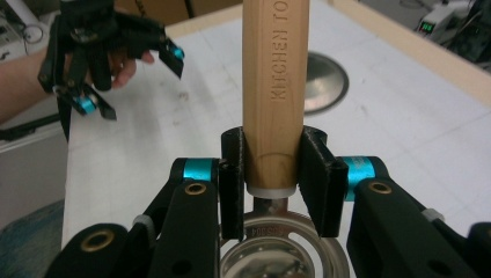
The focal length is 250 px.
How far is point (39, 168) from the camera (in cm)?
118.3
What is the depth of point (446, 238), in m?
0.061
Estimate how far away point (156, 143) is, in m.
0.325
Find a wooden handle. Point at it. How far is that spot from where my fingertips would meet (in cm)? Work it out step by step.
Where the fingertips would meet: at (265, 153), depth ≈ 11.2 cm
Wooden handle: at (275, 31), depth ≈ 8.8 cm
Forward = object depth - fingertip depth = 8.8 - 11.2 = -2.4 cm
Right of the fingertips ≈ 0.2 cm
Down from the fingertips ≈ -4.4 cm
Straight-line distance = √(forward² + right² + down²) = √((-2.4)² + 0.2² + (-4.4)²) = 5.0 cm
